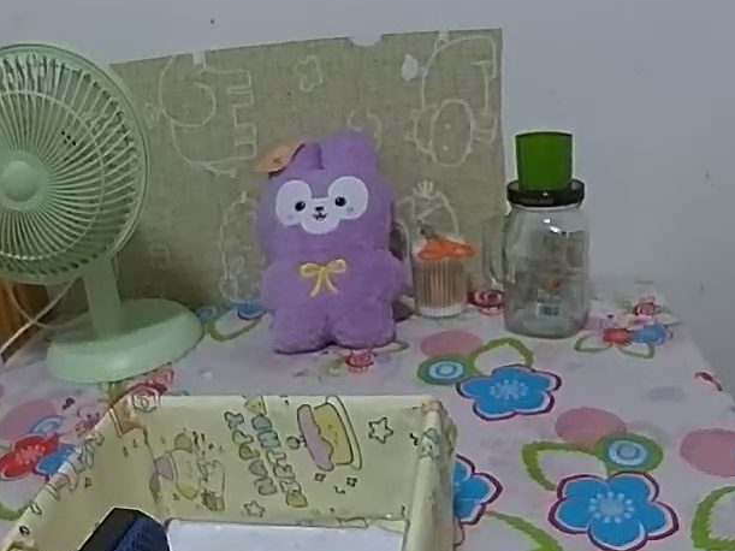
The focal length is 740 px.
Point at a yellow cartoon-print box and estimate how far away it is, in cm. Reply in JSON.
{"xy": [309, 515], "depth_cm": 43.4}
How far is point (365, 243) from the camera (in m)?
0.710
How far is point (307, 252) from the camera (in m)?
0.697
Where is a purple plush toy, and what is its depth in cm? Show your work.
Pixel: (330, 288)
Edges: (260, 244), (389, 236)
Apparent span = √((389 - 260)² + (244 - 236)²) = 129 px
Physical span ≈ 13.0 cm
Distance = focal length × physical span / apparent span = 740 × 13.0 / 129 = 74.6 cm
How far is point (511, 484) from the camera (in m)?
0.498
